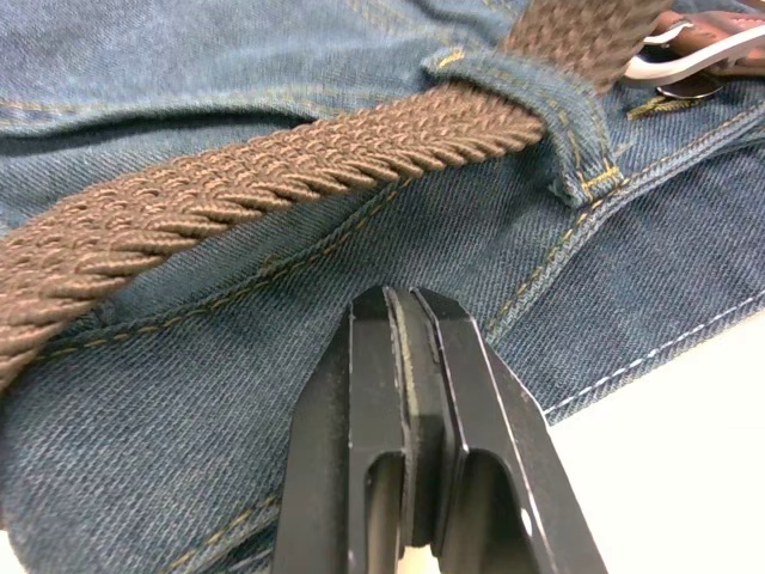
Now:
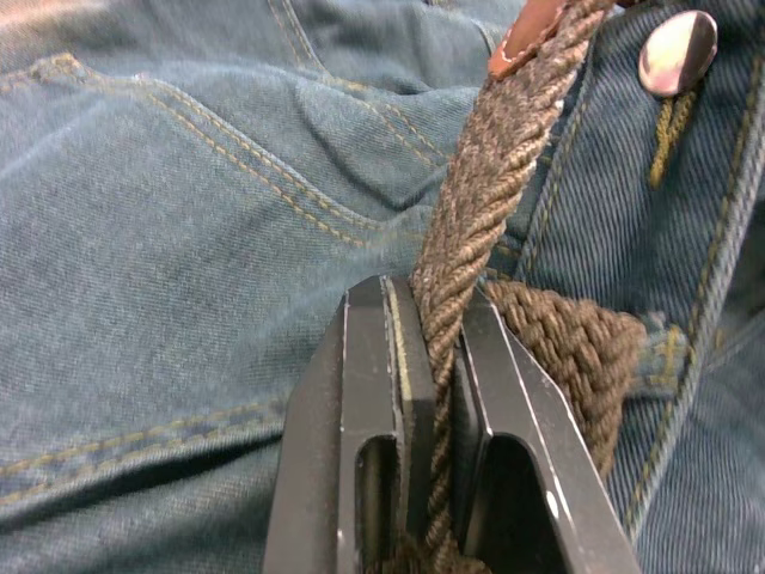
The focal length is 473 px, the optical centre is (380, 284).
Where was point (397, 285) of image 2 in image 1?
on the gripper
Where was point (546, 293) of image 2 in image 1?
moved
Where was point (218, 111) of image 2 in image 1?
out of view
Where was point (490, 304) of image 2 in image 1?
on the gripper
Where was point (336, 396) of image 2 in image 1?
on the gripper
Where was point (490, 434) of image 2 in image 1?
on the gripper
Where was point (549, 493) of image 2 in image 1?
on the gripper
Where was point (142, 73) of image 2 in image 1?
out of view
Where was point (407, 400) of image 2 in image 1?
on the gripper
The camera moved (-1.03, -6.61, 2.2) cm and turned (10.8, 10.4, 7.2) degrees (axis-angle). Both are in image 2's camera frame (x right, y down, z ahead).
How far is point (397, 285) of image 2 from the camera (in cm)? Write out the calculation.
In image 1: it moves with the camera, so can't triangulate
Estimated depth ≈ 8.0 cm
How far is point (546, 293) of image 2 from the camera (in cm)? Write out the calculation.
In image 1: it moved, so can't triangulate
Estimated depth ≈ 8.6 cm
